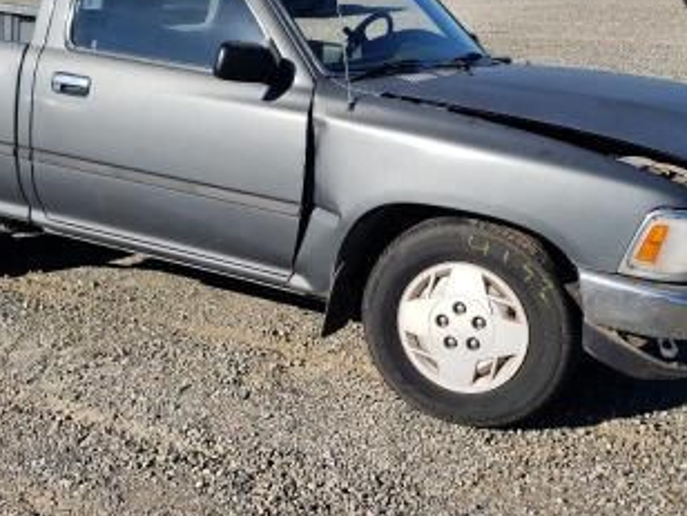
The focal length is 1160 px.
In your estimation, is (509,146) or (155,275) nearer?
(509,146)

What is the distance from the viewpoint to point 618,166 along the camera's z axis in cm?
388

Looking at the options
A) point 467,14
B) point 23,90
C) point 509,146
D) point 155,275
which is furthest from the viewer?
point 467,14

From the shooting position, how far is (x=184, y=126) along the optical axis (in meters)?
4.47

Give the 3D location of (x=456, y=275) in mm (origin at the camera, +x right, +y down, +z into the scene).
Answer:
(390, 60, 4081)

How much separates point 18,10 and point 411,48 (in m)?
2.78

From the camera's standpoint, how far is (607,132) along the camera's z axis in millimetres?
4123

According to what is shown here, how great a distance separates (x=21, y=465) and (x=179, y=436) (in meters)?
0.56

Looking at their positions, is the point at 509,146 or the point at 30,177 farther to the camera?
the point at 30,177

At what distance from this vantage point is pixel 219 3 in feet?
15.0

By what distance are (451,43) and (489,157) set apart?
143 centimetres

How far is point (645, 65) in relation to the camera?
45.1 ft

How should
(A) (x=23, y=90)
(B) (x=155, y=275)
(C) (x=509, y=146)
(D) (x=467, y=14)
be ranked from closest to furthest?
(C) (x=509, y=146)
(A) (x=23, y=90)
(B) (x=155, y=275)
(D) (x=467, y=14)

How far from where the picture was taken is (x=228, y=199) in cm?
446

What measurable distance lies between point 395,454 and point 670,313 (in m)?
1.02

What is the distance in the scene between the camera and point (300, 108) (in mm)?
4287

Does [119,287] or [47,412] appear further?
[119,287]

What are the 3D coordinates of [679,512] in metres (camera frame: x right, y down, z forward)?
(1.04, 0.79, 3.74)

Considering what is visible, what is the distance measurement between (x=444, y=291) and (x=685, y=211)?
85cm

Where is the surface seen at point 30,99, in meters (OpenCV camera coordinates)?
(-1.32, -0.67, 4.80)

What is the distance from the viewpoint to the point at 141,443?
13.2 feet

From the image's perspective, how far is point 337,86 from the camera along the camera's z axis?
430 centimetres

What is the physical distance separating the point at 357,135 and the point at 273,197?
427mm
